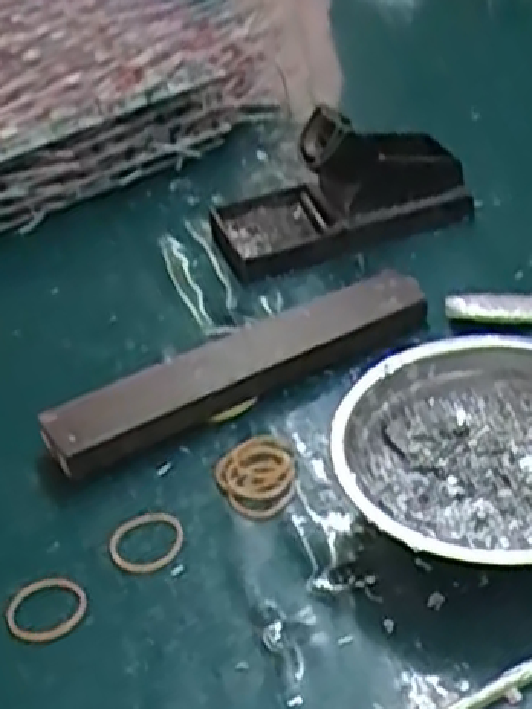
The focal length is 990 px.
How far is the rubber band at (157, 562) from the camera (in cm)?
40.8
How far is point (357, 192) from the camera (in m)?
0.537
